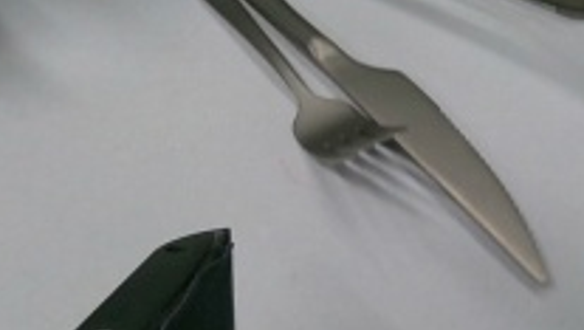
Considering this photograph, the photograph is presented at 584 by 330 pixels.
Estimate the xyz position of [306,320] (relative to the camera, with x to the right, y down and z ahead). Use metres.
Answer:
(0.004, 0.041, 0.160)

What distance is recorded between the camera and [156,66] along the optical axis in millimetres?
263

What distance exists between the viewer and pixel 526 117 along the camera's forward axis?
0.190 meters

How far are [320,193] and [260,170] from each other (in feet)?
0.080

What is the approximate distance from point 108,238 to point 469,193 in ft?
0.372

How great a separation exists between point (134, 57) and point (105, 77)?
0.048 feet

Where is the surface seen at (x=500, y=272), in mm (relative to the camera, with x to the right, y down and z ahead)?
(55, 28, 154)

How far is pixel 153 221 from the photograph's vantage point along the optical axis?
201 millimetres

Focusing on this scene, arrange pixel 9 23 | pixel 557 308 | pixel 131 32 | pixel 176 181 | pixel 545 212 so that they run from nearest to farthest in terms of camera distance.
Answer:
1. pixel 557 308
2. pixel 545 212
3. pixel 176 181
4. pixel 131 32
5. pixel 9 23

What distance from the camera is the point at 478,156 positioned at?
0.590 ft

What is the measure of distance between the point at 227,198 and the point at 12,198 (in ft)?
0.268

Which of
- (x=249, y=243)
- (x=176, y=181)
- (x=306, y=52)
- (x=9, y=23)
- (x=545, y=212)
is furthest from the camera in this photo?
(x=9, y=23)

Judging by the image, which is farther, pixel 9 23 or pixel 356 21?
pixel 9 23

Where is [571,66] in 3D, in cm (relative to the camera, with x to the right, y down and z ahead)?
(9.4, -3.4, 20.1)

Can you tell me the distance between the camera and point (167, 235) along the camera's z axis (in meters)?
0.195

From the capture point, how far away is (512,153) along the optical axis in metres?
0.181

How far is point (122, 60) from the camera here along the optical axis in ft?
0.892

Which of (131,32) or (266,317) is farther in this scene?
(131,32)

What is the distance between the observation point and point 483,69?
0.210 meters

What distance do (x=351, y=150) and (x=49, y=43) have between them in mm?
171

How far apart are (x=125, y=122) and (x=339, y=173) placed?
0.092m

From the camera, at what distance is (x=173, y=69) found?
25.8 centimetres

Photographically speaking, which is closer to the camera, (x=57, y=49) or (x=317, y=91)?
(x=317, y=91)
